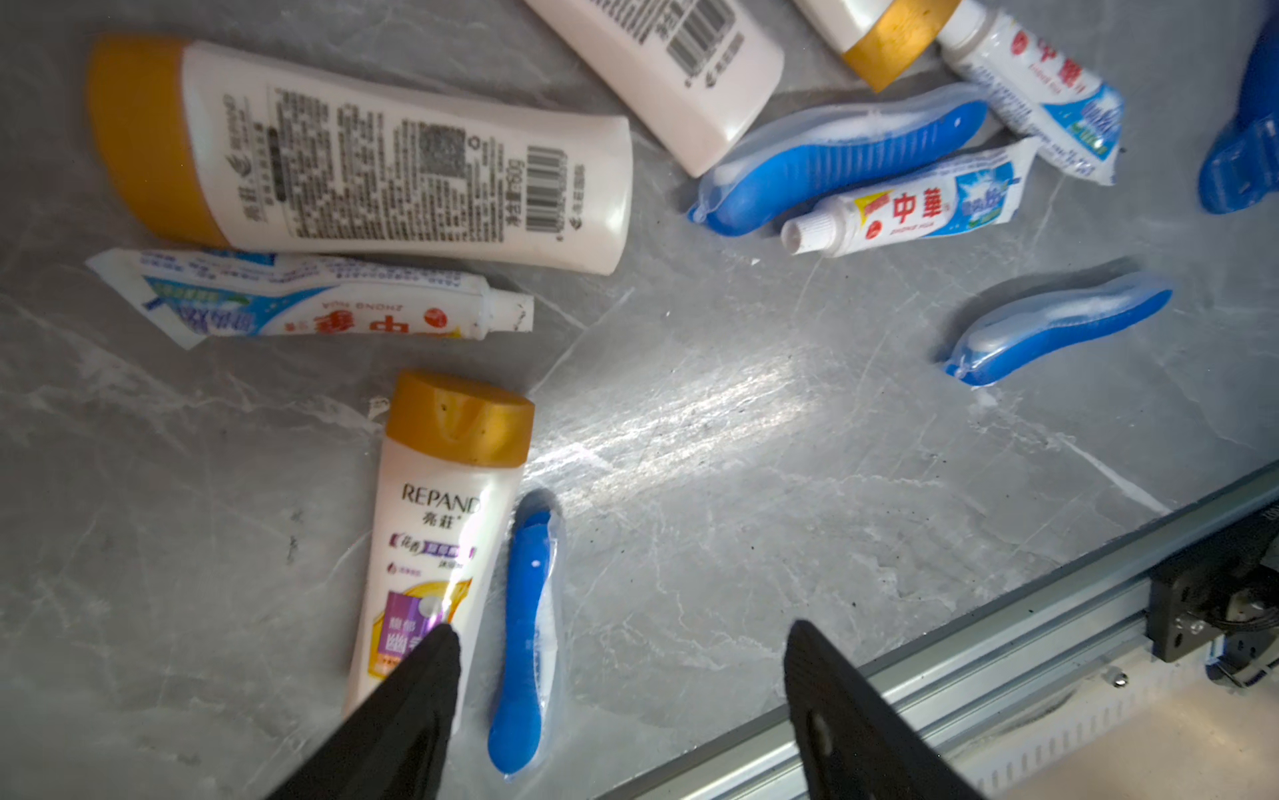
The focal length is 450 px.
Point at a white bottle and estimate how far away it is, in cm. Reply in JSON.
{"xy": [437, 533], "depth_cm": 13.4}
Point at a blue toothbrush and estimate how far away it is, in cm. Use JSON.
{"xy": [527, 623], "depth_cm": 16.1}
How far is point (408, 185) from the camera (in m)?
0.11
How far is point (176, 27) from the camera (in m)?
0.11
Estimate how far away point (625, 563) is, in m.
0.18
